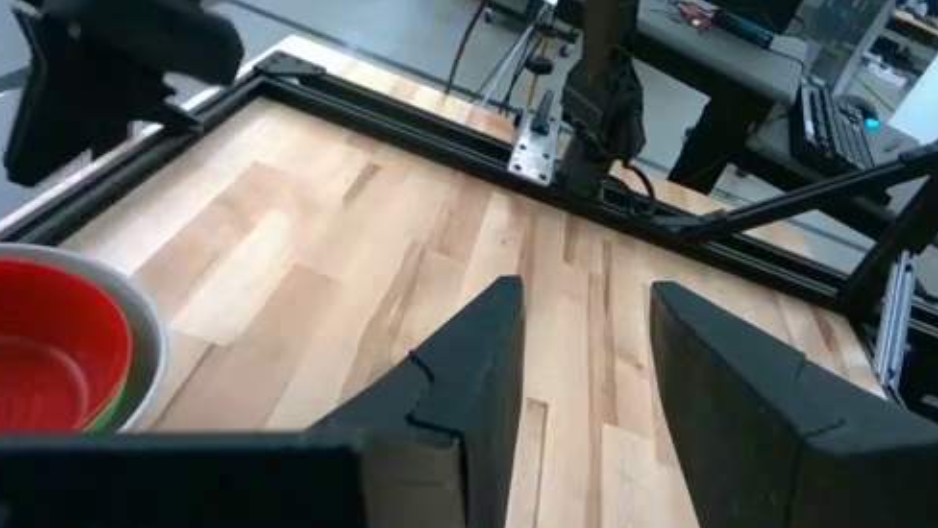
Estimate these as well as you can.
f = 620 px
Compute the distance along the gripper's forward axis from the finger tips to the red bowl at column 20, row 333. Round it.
7in

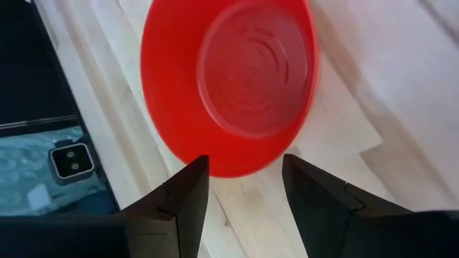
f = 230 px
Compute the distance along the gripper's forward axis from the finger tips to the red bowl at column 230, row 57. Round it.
3in

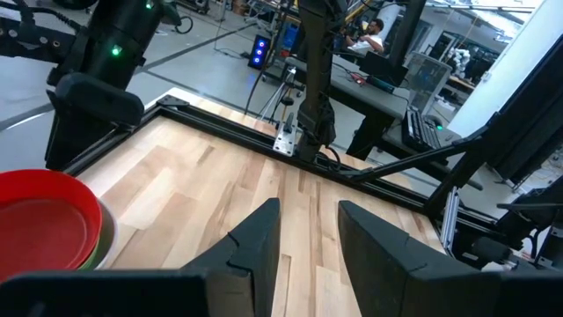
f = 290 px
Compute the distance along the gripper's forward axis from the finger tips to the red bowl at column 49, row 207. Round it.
7in

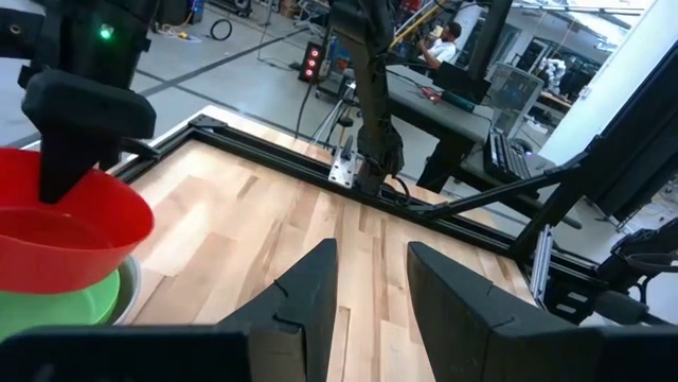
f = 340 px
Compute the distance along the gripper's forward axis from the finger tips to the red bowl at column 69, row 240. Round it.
5in

